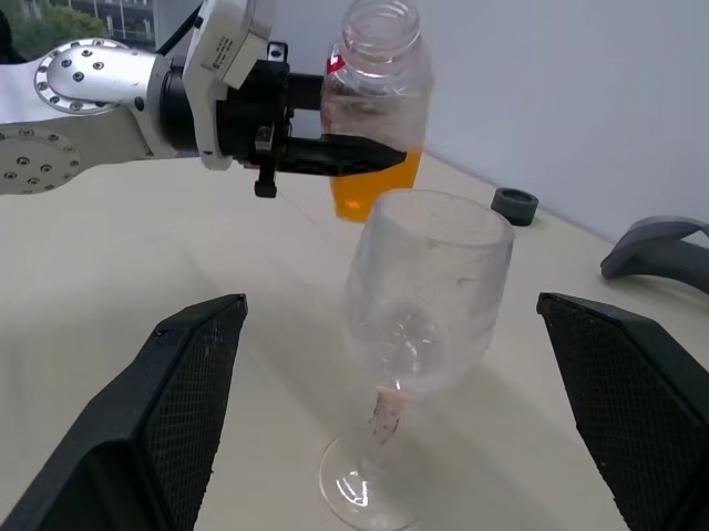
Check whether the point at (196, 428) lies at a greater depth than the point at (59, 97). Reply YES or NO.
NO

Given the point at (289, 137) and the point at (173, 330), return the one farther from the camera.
The point at (289, 137)

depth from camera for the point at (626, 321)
7.7 centimetres

